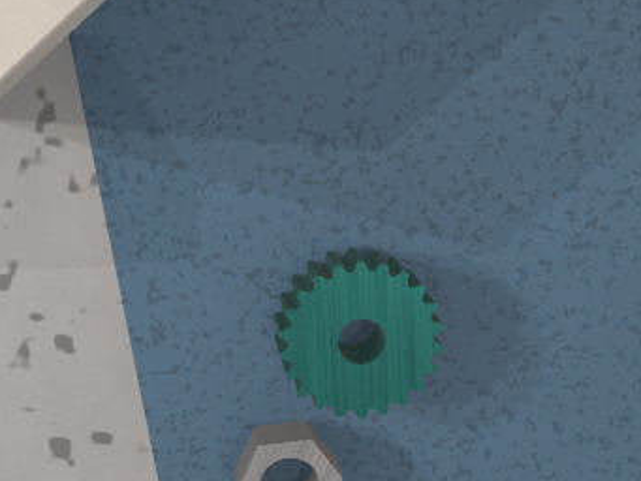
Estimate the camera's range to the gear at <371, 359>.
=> about 8.6 inches
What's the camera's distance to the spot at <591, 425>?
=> about 9.4 inches
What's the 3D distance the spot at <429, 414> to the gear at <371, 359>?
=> about 1.0 inches
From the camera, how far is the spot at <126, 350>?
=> about 8.8 inches
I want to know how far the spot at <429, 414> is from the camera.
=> about 9.2 inches
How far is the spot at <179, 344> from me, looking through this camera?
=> about 8.8 inches
